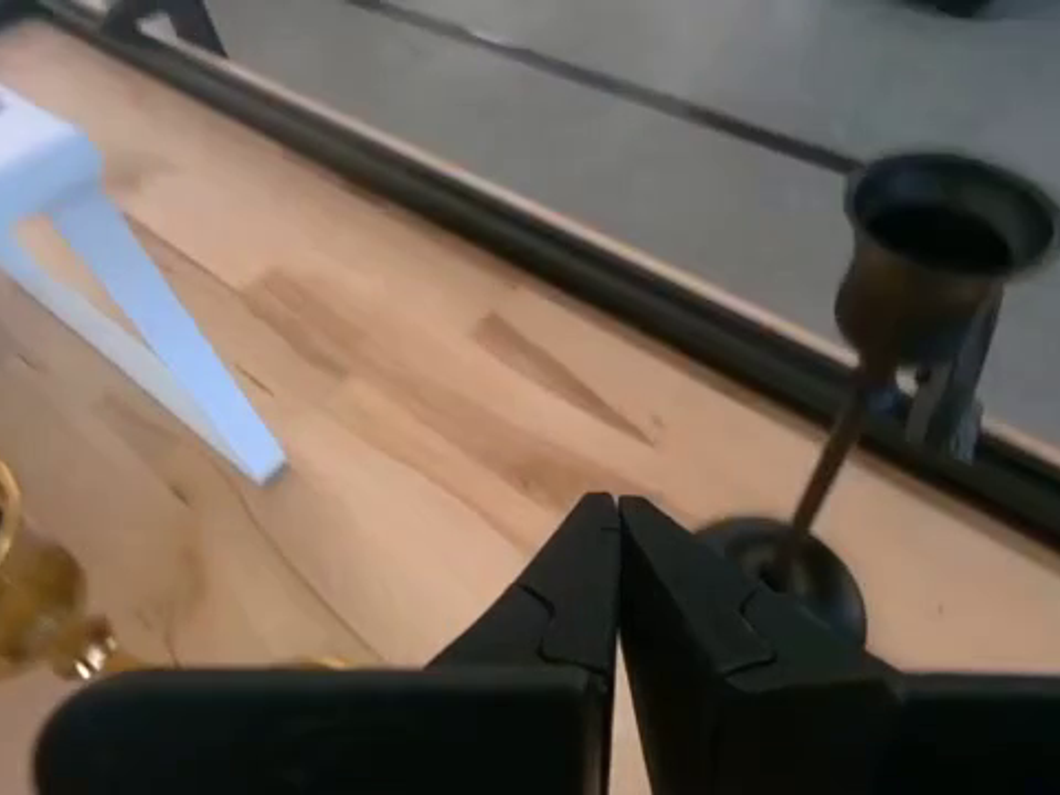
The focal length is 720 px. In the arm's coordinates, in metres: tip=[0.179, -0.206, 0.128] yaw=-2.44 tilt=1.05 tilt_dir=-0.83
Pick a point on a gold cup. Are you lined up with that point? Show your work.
Gold cup: pixel (9, 584)
Spot straight below the gripper: (614, 761)
Offset right in the picture: about -0.087 m
Offset up in the picture: about -0.010 m (measured in the arm's xy plane; from this camera angle, the point appears above the landing spot)
Picture right, in the arm's axes = (cos(yaw), sin(yaw)) = (cos(-2.44), sin(-2.44)) = (-0.764, -0.645)
Picture up, in the arm's axes = (-sin(yaw), cos(yaw)) = (0.645, -0.764)
Move = offset right * picture right + offset up * picture up = -0.087 * (-0.764, -0.645) + (-0.010) * (0.645, -0.764) = (0.060, 0.064) m
New position = tip + move = (0.179, -0.206) + (0.060, 0.064) = (0.239, -0.142) m
Length of the move = sqrt(0.060^2 + 0.064^2) = 0.088 m
Lined up (within 0.02 m)? 0.088 >= 0.02, so no
